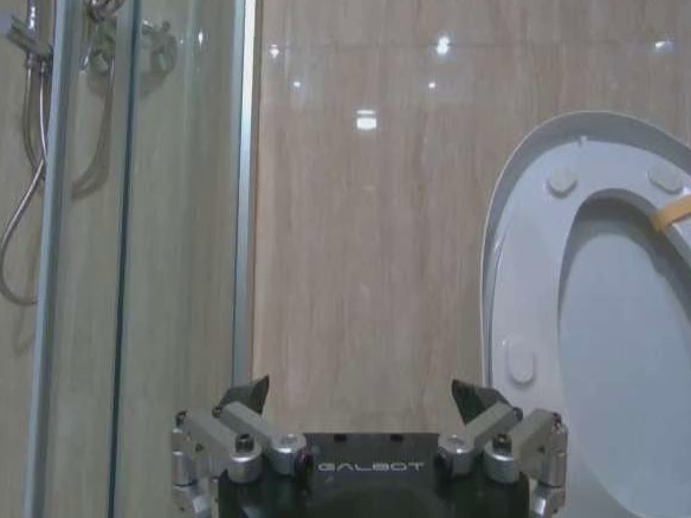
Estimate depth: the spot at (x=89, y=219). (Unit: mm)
about 395 mm
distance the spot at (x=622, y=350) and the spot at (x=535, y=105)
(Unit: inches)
about 17.4 in
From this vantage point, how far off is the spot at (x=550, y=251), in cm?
about 49.0 cm
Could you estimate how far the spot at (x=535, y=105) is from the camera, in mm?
about 789 mm
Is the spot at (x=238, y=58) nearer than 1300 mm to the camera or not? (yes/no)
yes
